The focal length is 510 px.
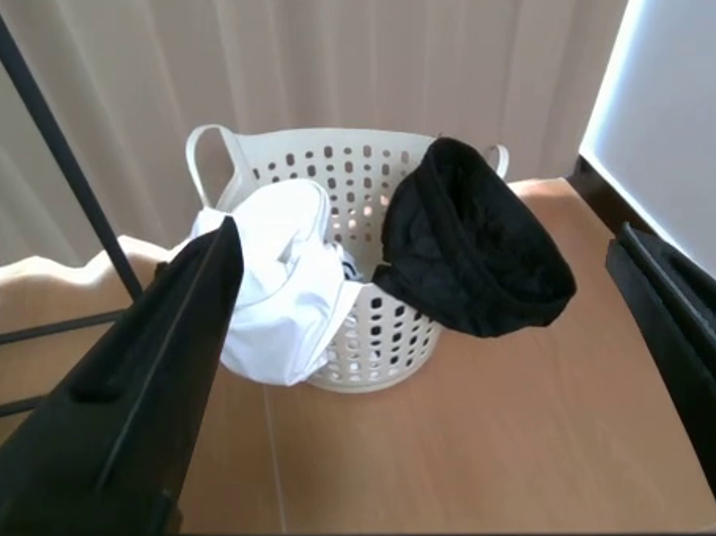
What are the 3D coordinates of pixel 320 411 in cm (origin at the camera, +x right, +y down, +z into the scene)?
(-6.2, 23.9, 86.0)

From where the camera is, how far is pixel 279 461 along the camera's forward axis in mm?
804

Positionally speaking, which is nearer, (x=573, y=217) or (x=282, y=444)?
(x=282, y=444)

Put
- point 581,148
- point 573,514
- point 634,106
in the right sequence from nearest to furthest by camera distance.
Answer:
1. point 573,514
2. point 634,106
3. point 581,148

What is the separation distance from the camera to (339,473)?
783mm

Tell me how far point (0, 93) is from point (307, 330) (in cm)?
67.6

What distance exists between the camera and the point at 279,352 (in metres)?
0.60

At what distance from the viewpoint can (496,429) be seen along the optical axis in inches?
32.17

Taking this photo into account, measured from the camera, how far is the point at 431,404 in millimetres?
854

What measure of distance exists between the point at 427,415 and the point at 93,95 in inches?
29.94

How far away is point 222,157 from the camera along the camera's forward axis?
1.04m

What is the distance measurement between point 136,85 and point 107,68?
0.191 feet

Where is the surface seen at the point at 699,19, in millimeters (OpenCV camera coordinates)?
(593, -432, 836)

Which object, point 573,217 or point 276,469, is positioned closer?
point 276,469

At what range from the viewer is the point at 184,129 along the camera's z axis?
1008 millimetres

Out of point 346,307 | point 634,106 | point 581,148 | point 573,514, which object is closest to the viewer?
point 346,307

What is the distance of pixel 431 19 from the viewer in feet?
2.99

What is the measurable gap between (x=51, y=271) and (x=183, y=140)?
411mm

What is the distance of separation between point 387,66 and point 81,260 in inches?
28.95

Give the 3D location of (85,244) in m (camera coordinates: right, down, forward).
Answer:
(-0.558, -0.049, 1.080)

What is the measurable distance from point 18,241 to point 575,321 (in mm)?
1130

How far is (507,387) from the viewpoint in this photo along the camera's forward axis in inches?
34.20

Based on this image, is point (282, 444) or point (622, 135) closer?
point (282, 444)
